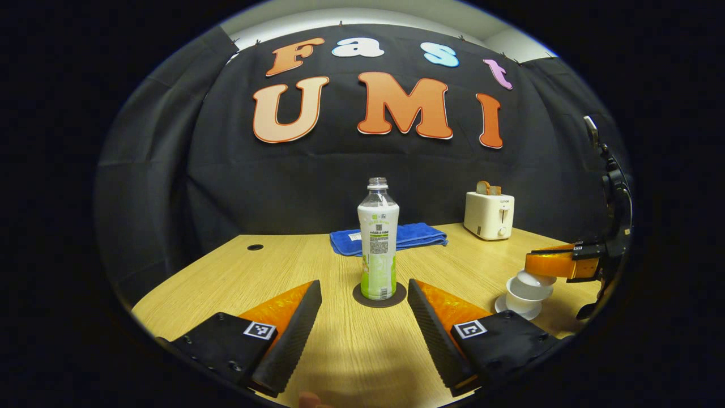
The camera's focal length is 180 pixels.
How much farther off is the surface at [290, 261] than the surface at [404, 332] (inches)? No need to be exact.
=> 10 inches
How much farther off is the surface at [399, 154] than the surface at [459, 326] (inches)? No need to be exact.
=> 21 inches
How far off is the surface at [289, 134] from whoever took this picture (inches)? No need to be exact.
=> 21 inches
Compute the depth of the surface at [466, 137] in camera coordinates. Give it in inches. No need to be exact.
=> 24 inches
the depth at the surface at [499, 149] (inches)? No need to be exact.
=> 23 inches
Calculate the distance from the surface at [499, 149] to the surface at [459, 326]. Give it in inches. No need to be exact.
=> 33 inches
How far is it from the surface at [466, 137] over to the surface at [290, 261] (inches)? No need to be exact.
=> 32 inches
